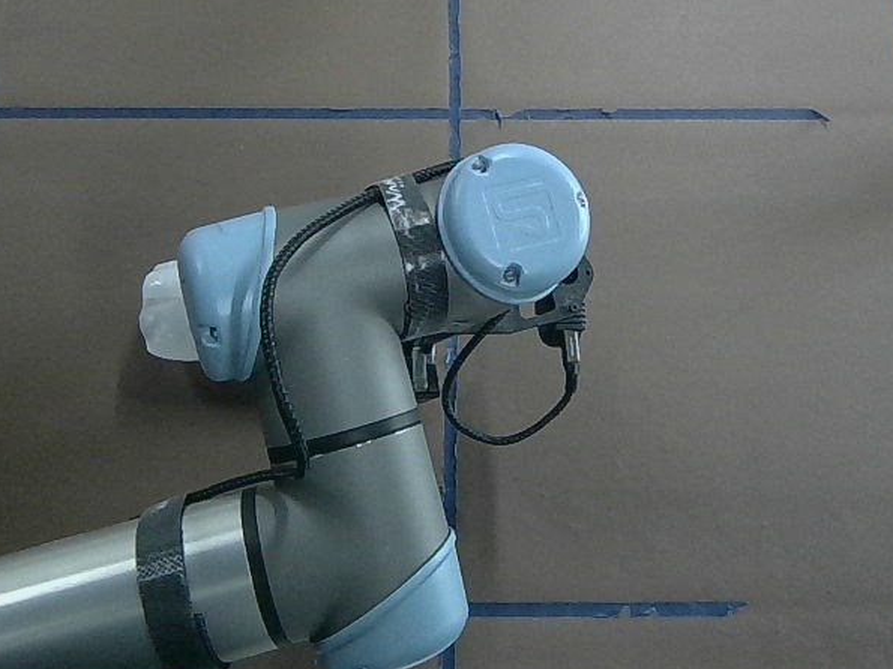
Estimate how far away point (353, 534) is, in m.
0.469
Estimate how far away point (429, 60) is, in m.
0.919
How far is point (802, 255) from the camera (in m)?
0.858
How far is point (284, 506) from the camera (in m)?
0.479
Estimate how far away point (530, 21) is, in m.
0.935
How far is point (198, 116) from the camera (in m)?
0.894
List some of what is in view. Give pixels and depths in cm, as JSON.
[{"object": "clear tennis ball can", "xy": [162, 318], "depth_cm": 76.6}]
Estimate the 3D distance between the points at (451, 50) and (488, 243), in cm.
46.4
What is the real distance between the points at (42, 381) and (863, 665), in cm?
64.5
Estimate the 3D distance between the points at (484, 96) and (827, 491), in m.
0.420
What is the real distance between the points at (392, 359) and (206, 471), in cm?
35.6
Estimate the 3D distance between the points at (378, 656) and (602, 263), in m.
0.445
